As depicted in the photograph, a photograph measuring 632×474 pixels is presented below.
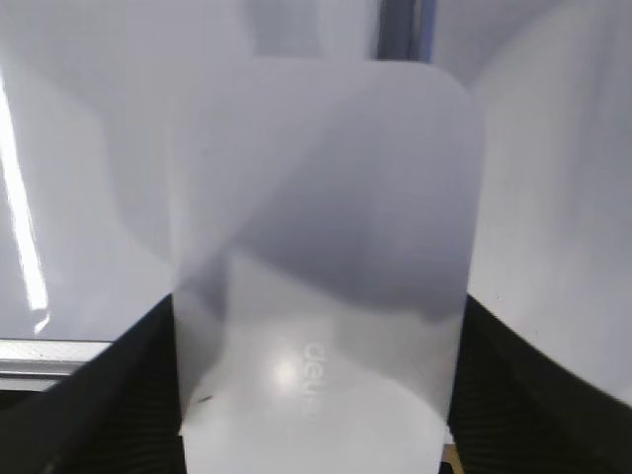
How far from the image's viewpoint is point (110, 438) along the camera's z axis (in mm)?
73

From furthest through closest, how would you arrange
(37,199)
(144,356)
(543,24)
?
(37,199) → (543,24) → (144,356)

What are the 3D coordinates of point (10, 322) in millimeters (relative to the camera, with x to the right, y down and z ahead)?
(-131, 44, 208)

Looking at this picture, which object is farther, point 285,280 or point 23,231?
point 23,231

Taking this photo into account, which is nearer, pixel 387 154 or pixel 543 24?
pixel 387 154

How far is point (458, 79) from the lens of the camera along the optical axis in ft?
0.579

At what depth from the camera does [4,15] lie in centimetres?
16.6

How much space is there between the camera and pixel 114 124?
0.179 meters

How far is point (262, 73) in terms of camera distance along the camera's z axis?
93 millimetres

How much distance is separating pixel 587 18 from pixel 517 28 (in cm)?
2.3

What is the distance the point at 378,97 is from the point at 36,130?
145 mm

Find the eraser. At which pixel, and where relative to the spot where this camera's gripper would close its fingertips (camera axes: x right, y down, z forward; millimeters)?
[321,257], offset (2, -18, -21)

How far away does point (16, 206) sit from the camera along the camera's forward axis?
7.50 inches

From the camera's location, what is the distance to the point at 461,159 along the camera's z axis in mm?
97

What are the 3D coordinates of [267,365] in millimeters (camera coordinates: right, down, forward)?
(-11, 32, 107)

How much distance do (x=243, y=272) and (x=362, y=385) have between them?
0.123ft

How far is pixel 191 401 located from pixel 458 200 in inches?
2.93

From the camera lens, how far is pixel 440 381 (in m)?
0.109
